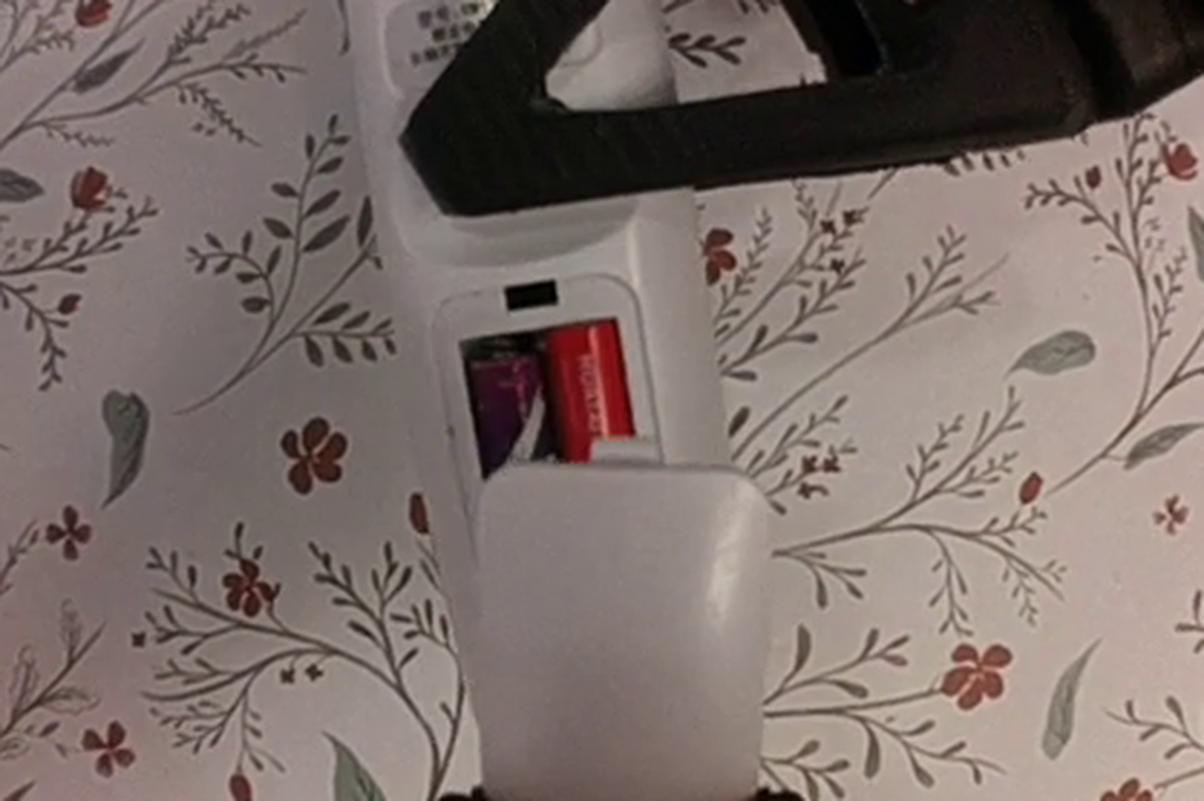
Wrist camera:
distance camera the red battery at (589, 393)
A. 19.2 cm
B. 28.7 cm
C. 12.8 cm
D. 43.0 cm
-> C
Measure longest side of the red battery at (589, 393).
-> 1.5 cm
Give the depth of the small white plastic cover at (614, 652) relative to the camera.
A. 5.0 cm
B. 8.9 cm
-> B
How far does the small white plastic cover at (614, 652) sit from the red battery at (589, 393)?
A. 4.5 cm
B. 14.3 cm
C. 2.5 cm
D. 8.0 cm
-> A
